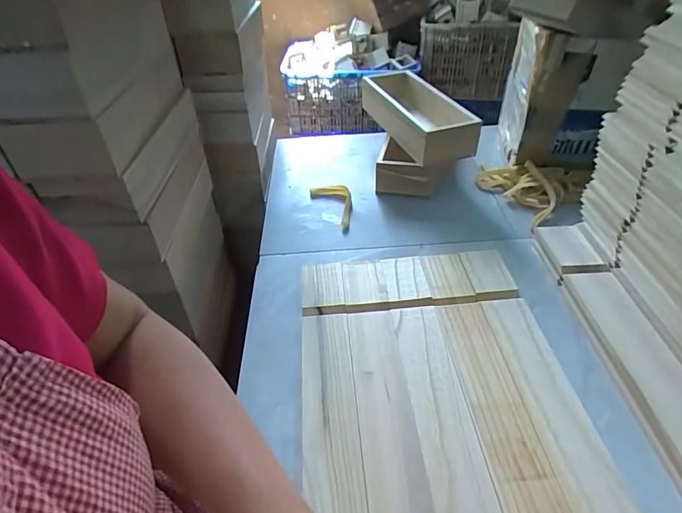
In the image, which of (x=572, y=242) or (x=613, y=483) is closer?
(x=613, y=483)

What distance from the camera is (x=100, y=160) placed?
441 millimetres

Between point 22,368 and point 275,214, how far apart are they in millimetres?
597

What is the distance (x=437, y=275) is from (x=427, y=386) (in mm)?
184

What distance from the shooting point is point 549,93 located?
676 millimetres

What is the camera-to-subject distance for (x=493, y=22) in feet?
5.76

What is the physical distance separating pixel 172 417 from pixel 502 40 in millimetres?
1939

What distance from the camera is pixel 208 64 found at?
30.90 inches

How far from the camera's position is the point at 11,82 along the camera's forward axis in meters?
0.41

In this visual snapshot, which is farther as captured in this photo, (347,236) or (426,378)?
(347,236)

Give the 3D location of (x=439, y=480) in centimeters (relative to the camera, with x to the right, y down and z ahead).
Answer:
(8.9, 20.2, 38.5)

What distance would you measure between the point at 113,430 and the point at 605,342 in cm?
51.1

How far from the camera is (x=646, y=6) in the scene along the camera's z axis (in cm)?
60.8

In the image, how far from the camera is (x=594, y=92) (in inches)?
26.03

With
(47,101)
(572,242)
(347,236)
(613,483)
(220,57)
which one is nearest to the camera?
(613,483)

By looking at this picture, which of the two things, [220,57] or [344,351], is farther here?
[220,57]

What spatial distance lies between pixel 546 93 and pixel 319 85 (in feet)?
5.89

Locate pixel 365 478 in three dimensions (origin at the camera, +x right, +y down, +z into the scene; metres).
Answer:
(0.023, 0.208, 0.398)

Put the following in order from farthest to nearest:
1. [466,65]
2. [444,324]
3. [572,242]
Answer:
[466,65]
[572,242]
[444,324]

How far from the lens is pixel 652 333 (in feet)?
1.54

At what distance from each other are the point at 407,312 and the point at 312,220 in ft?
0.88

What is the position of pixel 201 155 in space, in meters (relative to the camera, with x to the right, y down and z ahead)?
(-0.256, -0.185, 0.780)

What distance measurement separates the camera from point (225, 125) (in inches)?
32.55
